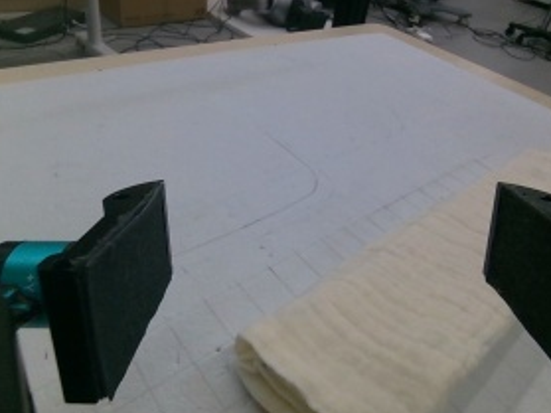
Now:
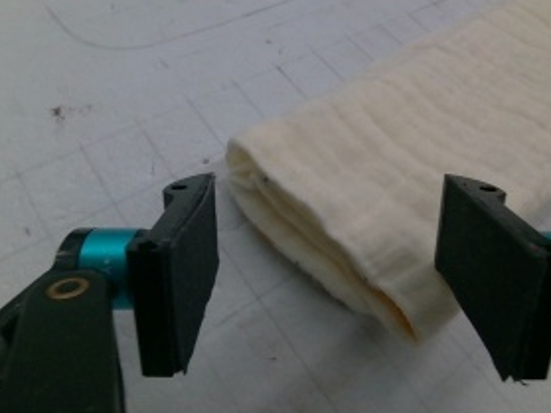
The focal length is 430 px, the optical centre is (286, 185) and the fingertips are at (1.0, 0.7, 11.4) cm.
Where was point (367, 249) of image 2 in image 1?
out of view
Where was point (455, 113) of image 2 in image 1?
[400, 303]
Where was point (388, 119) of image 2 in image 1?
[351, 311]
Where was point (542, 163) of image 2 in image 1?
[465, 339]
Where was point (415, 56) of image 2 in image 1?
[370, 258]
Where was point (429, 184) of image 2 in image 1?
[384, 360]
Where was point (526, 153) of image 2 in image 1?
[453, 331]
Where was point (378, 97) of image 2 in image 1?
[343, 295]
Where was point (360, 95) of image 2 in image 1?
[330, 295]
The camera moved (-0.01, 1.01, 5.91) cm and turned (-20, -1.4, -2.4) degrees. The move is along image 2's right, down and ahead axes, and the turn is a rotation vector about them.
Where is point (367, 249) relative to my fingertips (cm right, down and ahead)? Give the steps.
Match in image 1: out of view, so can't triangulate
Depth by eye ≈ 10.9 cm
Right of the camera = (x - centre x) × depth / focal length = (367 - 286) × 10.9 / 430 = 2.1 cm
Down from the camera = (y - centre y) × depth / focal length = (249 - 185) × 10.9 / 430 = 1.6 cm
Offset = (right, down, depth) - fingertips = (2.1, 1.6, 10.9) - (1.0, 0.7, 11.4) = (1.1, 0.9, -0.5) cm
Between the fingers? yes
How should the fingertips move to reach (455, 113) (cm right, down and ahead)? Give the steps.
Match in image 1: (400, 303)
Lens distortion: small
With the camera's turn undone = (400, 303) rotated by (20, 1.4, 2.4) degrees = (405, 155)
Shift in x = 405 - 455 = -50 px
Pixels from centre = 405 - 286 = 119 px
Depth = (focal length × move right - pixels from centre × move ahead) / shift = (430 × (-0.01) - 119 × 5.91) / (-50) = (-4.3 - 703.29) / (-50) = -707.59 / (-50) = 14.2 cm
Right of the camera = (x - centre x) × depth / focal length = (455 - 286) × 14.2 / 430 = 5.6 cm
Down from the camera = (y - centre y) × depth / focal length = (113 - 185) × 14.2 / 430 = -2.4 cm
Offset = (right, down, depth) - fingertips = (5.6, -2.4, 14.2) - (1.0, 0.7, 11.4) = (4.6, -3.1, 2.8) cm
Between the fingers? no
